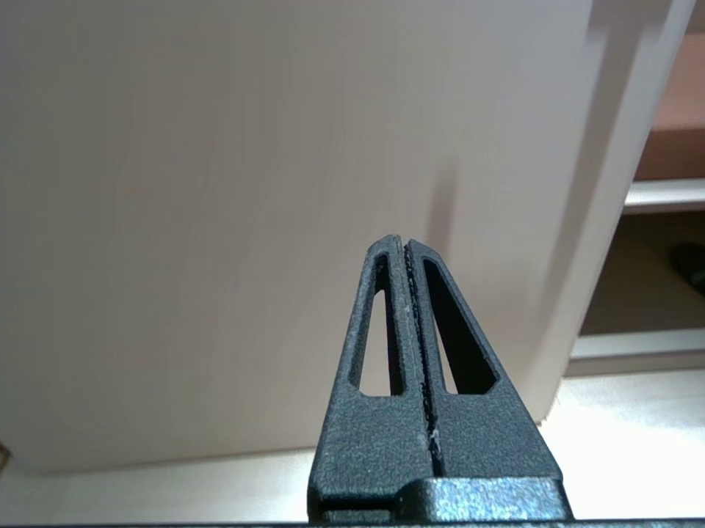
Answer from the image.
**what is distance of point (600, 326) to the camera
A) 18.4 inches
B) 39.5 inches
C) 84.8 inches**
B) 39.5 inches

**Next: point (670, 188) or point (183, 94), which is closer to the camera?
A) point (670, 188)
B) point (183, 94)**
B) point (183, 94)

**Tell me which of point (293, 368) and point (163, 224) sits nearer to the lens.
A) point (163, 224)
B) point (293, 368)**
A) point (163, 224)

